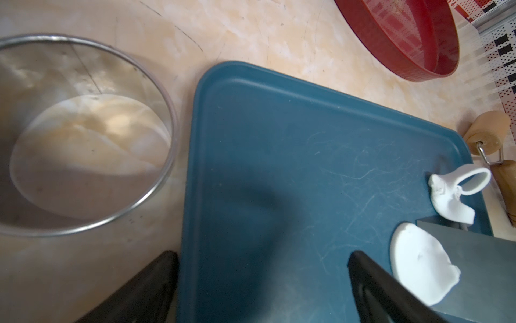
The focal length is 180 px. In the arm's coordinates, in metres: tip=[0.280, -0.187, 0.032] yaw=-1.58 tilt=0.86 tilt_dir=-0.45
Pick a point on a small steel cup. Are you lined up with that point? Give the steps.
Small steel cup: at (92, 69)
Going straight down, the gripper lands at: (248, 256)
Gap right in the image ≈ -0.085 m
Gap up in the image ≈ 0.082 m
Image right, in the arm's axes = (cos(yaw), sin(yaw)) = (cos(-1.58), sin(-1.58)) = (-0.009, -1.000)
Image up, in the arm's axes = (-sin(yaw), cos(yaw)) = (1.000, -0.009)
Move = gap right × image right + gap up × image up = -0.085 × (-0.009, -1.000) + 0.082 × (1.000, -0.009) = (0.083, 0.084) m
Goal = tip + move = (0.280, -0.187) + (0.083, 0.084) = (0.363, -0.103) m
Distance to move = √(0.083² + 0.084²) = 0.118 m
Lined up (within 0.02 m)? 0.118 ≥ 0.02, so no
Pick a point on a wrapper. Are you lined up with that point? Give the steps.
Wrapper: at (419, 268)
Going straight down, the gripper lands at: (248, 256)
Gap right in the image ≈ 0.160 m
Gap up in the image ≈ -0.021 m
Image right, in the arm's axes = (cos(yaw), sin(yaw)) = (cos(-1.58), sin(-1.58)) = (-0.009, -1.000)
Image up, in the arm's axes = (-sin(yaw), cos(yaw)) = (1.000, -0.009)
Move = gap right × image right + gap up × image up = 0.160 × (-0.009, -1.000) + (-0.021) × (1.000, -0.009) = (-0.022, -0.160) m
Goal = tip + move = (0.280, -0.187) + (-0.022, -0.160) = (0.258, -0.347) m
Distance to move = √((-0.022)² + (-0.160)²) = 0.162 m
Lined up (within 0.02 m)? 0.162 ≥ 0.02, so no
